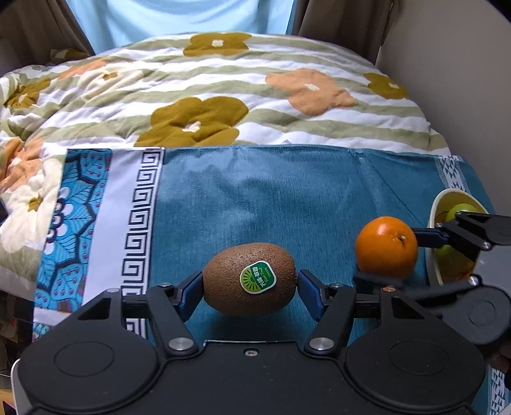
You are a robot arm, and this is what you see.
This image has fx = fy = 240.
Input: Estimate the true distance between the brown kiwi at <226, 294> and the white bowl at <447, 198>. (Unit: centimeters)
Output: Around 28.7 centimeters, point to point.
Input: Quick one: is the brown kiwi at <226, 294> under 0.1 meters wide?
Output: Yes.
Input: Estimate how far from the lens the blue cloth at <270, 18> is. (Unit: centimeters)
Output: It's about 102.2 centimeters away.
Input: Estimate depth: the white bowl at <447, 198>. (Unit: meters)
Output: It's 0.224 meters away.
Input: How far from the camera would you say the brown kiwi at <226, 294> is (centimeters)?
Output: I'd estimate 13.4 centimeters.
